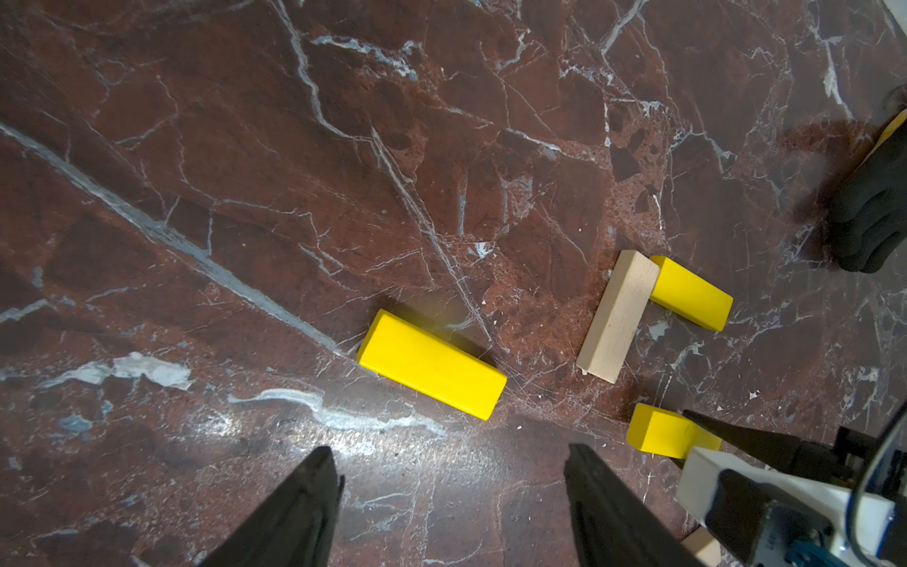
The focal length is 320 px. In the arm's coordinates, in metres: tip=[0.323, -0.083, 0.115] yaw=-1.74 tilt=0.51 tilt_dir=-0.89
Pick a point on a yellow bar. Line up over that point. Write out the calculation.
Yellow bar: pixel (407, 355)
Spot straight below the gripper: (397, 363)
Gap right in the image ~ 0.005 m
Gap up in the image ~ 0.004 m
Image right, in the arm's axes = (cos(yaw), sin(yaw)) = (cos(-1.74), sin(-1.74)) = (-0.168, -0.986)
Image up, in the arm's axes = (-sin(yaw), cos(yaw)) = (0.986, -0.168)
Move = gap right * image right + gap up * image up = 0.005 * (-0.168, -0.986) + 0.004 * (0.986, -0.168) = (0.003, -0.006) m
Target = tip + move = (0.323, -0.083) + (0.003, -0.006) = (0.326, -0.089) m
Length of the move = sqrt(0.003**2 + (-0.006)**2) = 0.007 m
Already lined up (within 0.02 m)? 0.007 < 0.02, so yes
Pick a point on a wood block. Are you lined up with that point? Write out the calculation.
Wood block: pixel (634, 276)
Spot straight below the gripper: (397, 363)
Gap right in the image ~ 0.174 m
Gap up in the image ~ 0.041 m
Image right, in the arm's axes = (cos(yaw), sin(yaw)) = (cos(-1.74), sin(-1.74)) = (-0.168, -0.986)
Image up, in the arm's axes = (-sin(yaw), cos(yaw)) = (0.986, -0.168)
Move = gap right * image right + gap up * image up = 0.174 * (-0.168, -0.986) + 0.041 * (0.986, -0.168) = (0.011, -0.178) m
Target = tip + move = (0.323, -0.083) + (0.011, -0.178) = (0.334, -0.261) m
Length of the move = sqrt(0.011**2 + (-0.178)**2) = 0.178 m
Lined up (within 0.02 m)? 0.178 >= 0.02, so no
